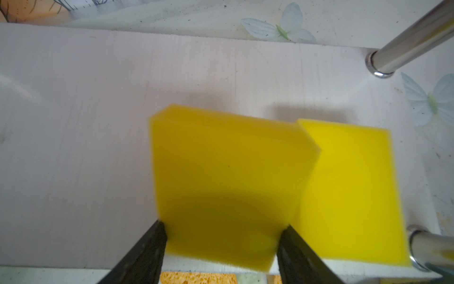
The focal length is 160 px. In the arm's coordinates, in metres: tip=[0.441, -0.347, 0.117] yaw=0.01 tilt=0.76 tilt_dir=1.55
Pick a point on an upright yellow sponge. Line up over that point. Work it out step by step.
Upright yellow sponge: pixel (221, 172)
Spot straight below the gripper: (220, 229)
Gap right in the image ≈ -0.001 m
Gap up in the image ≈ 0.028 m
Image right, in the arm's axes = (cos(yaw), sin(yaw)) = (cos(0.01), sin(0.01)) = (1.000, 0.010)
Image up, in the arm's axes = (-sin(yaw), cos(yaw)) = (-0.010, 1.000)
Move = gap right × image right + gap up × image up = -0.001 × (1.000, 0.010) + 0.028 × (-0.010, 1.000) = (-0.001, 0.028) m
Goal = tip + move = (0.441, -0.347) + (-0.001, 0.028) = (0.440, -0.319) m
Distance to move = √((-0.001)² + 0.028²) = 0.028 m
Lined up already (within 0.02 m)? 0.028 ≥ 0.02, so no
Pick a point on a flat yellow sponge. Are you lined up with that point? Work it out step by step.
Flat yellow sponge: pixel (351, 186)
Spot straight below the gripper: (220, 229)
Gap right in the image ≈ 0.089 m
Gap up in the image ≈ 0.022 m
Image right, in the arm's axes = (cos(yaw), sin(yaw)) = (cos(0.01), sin(0.01)) = (1.000, 0.010)
Image up, in the arm's axes = (-sin(yaw), cos(yaw)) = (-0.010, 1.000)
Move = gap right × image right + gap up × image up = 0.089 × (1.000, 0.010) + 0.022 × (-0.010, 1.000) = (0.089, 0.023) m
Goal = tip + move = (0.441, -0.347) + (0.089, 0.023) = (0.530, -0.324) m
Distance to move = √(0.089² + 0.023²) = 0.092 m
Lined up (within 0.02 m)? 0.092 ≥ 0.02, so no
